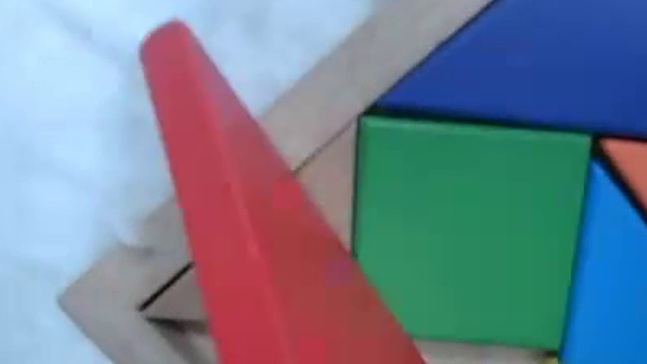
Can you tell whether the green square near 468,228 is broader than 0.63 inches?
yes
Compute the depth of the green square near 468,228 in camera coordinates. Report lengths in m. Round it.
~0.11 meters
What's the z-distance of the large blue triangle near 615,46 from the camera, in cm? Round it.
~10 centimeters
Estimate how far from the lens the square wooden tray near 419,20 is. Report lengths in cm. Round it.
~11 centimeters
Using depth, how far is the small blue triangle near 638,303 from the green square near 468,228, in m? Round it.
~0.03 meters
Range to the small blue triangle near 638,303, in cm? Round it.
~12 centimeters
